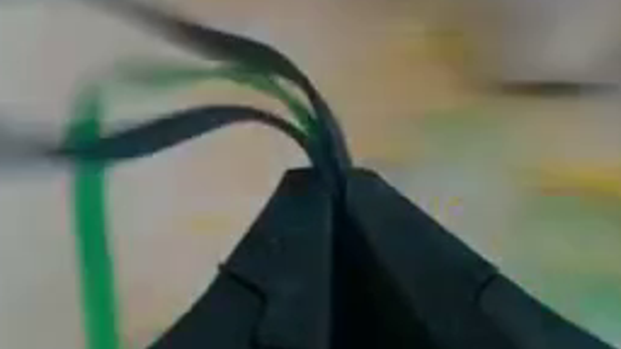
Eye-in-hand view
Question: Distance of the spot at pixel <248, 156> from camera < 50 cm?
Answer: yes

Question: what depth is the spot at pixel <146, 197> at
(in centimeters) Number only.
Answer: 21.2

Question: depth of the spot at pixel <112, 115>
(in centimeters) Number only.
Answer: 21.6

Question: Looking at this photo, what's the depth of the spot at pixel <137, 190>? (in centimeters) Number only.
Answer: 21.2

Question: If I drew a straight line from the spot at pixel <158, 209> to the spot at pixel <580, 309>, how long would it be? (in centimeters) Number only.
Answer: 12.2

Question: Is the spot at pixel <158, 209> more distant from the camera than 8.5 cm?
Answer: yes

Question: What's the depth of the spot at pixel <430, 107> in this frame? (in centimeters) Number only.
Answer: 24.2

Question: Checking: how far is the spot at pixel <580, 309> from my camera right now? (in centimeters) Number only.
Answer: 23.3

